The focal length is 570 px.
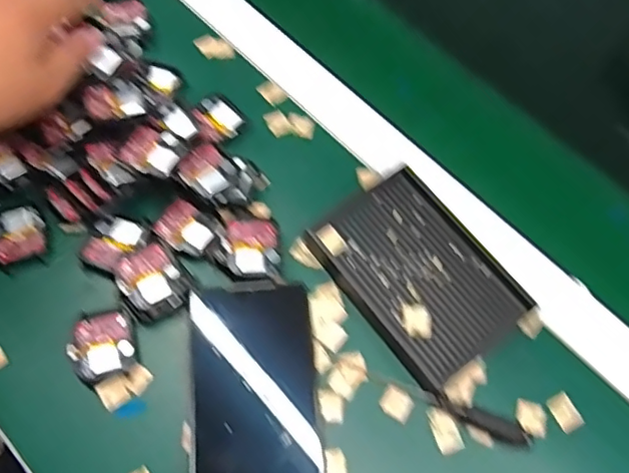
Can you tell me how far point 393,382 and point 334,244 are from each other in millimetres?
99

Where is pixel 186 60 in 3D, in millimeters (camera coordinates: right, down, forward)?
(-105, -144, 469)

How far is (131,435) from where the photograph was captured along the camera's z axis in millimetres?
345

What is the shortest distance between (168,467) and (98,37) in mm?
290

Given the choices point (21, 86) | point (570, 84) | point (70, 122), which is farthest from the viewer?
point (570, 84)

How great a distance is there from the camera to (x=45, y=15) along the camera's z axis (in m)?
0.345

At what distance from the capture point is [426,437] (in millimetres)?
354

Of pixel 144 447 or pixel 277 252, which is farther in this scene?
pixel 277 252

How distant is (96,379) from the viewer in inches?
13.89

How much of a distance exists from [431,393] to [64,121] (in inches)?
11.99

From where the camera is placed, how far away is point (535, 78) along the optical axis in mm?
1223

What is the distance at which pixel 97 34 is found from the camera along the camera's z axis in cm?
40.0

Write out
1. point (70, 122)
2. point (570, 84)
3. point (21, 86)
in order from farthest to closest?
point (570, 84) > point (70, 122) > point (21, 86)

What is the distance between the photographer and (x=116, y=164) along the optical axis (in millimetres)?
387

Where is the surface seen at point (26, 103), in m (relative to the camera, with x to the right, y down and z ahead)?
(-0.175, -0.081, 0.346)

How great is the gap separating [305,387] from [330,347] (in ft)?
0.099

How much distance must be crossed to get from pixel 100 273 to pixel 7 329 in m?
0.067

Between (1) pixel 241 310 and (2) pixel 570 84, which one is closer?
(1) pixel 241 310

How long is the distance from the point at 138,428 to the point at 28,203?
0.577 ft

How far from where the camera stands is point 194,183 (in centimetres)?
38.6

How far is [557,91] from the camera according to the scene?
1222 mm

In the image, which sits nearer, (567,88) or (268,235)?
(268,235)

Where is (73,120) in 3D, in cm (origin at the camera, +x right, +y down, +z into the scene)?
(-16.7, -8.0, 39.5)
